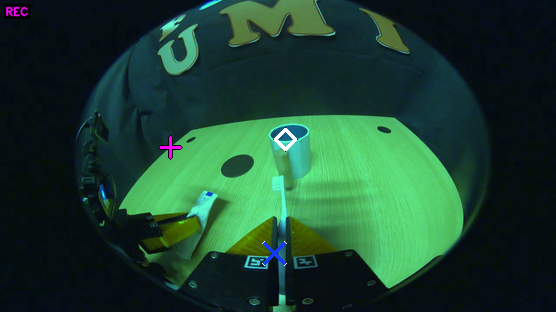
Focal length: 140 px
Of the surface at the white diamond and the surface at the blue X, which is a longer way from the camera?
The surface at the white diamond
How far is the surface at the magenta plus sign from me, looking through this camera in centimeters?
67.5cm
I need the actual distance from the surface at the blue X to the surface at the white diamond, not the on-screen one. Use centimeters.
25.6cm
